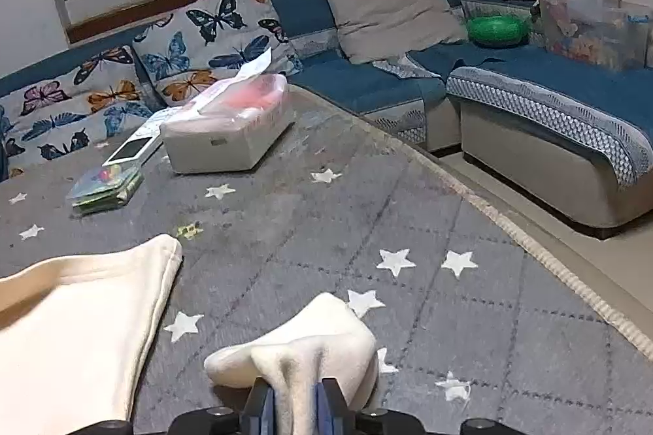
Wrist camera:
> Counting pixel columns from the left edge, does the phone come after the middle column?
no
> For a grab at the centre of this view, which way should the robot correct to get the tissue box at (227, 133), left or right?
left
